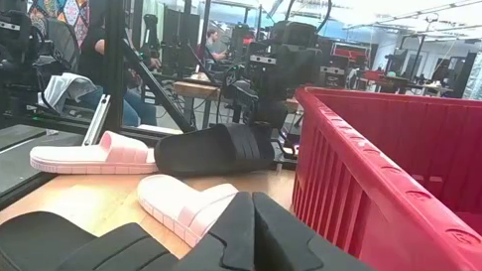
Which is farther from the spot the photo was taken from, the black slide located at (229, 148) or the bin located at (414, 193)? Measured from the camera, the farther of the black slide located at (229, 148) and the bin located at (414, 193) is the black slide.
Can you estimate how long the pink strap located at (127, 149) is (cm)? A ruler laid along the pink strap located at (127, 149) would read about 9.5 centimeters.
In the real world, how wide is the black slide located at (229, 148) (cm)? To grasp the black slide located at (229, 148), the gripper must open about 9.4 centimeters.
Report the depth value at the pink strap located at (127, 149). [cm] The image puts the pink strap located at (127, 149) at a depth of 60.5 centimeters.
